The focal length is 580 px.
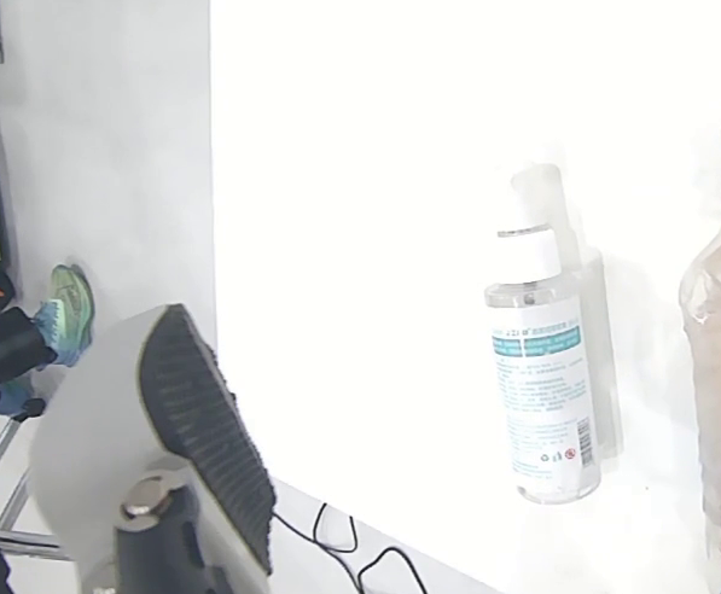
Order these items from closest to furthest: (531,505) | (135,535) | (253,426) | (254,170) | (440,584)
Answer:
(135,535) < (531,505) < (254,170) < (253,426) < (440,584)

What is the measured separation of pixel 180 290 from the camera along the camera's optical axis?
4.676 ft

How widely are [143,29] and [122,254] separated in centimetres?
51.2

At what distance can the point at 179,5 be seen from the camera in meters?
1.21

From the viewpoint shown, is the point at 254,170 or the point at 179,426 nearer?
the point at 179,426

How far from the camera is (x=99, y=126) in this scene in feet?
4.76

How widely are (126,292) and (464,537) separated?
1.40m

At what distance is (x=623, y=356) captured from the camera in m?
0.23

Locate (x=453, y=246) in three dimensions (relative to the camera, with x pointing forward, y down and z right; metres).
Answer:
(0.271, -0.024, 0.043)

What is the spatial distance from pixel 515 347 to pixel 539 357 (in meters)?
0.01

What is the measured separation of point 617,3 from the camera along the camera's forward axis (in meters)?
0.20

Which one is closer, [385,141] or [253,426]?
[385,141]

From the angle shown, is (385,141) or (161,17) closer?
(385,141)

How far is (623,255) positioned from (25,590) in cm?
318.1

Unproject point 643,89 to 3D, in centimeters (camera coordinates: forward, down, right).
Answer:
(20.3, -7.9, 10.4)

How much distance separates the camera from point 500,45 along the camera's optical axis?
0.768 feet

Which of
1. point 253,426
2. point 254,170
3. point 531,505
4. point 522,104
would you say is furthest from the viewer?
point 253,426

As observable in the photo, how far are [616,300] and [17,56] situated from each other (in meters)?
1.74

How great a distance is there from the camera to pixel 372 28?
0.27 m

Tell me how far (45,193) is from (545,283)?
169.6cm

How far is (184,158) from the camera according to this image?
1.31 metres

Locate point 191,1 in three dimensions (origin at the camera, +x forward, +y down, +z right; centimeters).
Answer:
(118.8, -55.3, -31.3)

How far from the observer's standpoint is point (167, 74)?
1.28 meters
